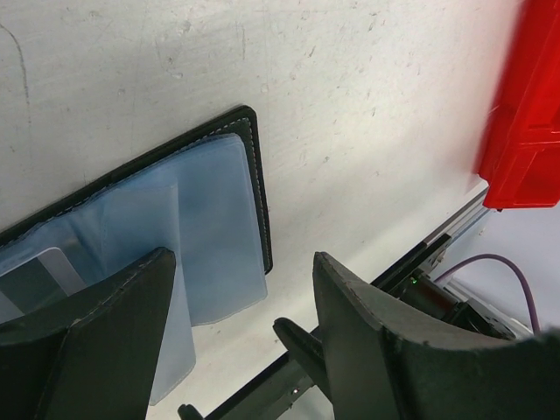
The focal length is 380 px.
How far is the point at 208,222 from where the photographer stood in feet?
0.516

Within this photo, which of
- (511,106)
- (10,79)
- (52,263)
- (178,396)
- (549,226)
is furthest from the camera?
(549,226)

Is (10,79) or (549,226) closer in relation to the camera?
(10,79)

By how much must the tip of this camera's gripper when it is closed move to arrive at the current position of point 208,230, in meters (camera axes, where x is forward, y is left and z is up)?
(0.011, 0.015, 0.010)

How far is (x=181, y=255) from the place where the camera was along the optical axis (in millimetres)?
157

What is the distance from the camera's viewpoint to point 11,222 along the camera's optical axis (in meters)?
0.104

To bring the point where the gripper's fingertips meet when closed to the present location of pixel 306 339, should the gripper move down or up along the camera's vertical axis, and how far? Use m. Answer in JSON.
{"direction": "down", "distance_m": 0.033}

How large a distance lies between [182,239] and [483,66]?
0.256m

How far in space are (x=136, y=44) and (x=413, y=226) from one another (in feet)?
1.127

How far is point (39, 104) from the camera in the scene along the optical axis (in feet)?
0.306

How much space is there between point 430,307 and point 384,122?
0.968 ft

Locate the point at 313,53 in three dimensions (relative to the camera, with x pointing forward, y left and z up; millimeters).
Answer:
(154, -13, 63)

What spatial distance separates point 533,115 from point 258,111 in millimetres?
270

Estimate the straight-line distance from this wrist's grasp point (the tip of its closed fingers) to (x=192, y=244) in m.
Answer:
0.024

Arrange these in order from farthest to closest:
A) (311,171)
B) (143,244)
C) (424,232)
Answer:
(424,232) → (311,171) → (143,244)

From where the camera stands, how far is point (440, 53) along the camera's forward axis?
22.8 cm

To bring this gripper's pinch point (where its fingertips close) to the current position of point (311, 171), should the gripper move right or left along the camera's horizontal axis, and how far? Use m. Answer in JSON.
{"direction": "right", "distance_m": 0.031}

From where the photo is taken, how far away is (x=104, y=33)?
0.312 feet

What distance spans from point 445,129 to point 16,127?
0.291 meters

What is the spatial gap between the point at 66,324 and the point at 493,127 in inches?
16.23

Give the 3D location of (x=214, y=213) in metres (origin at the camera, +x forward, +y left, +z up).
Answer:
(0.157, 0.027, -0.002)

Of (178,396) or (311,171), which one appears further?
(178,396)

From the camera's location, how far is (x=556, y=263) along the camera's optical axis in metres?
0.633

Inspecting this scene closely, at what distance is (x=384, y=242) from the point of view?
356mm

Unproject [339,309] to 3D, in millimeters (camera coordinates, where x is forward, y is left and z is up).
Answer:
(102, -16, -27)

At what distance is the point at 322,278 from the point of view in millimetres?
127

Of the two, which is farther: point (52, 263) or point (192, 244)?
point (192, 244)
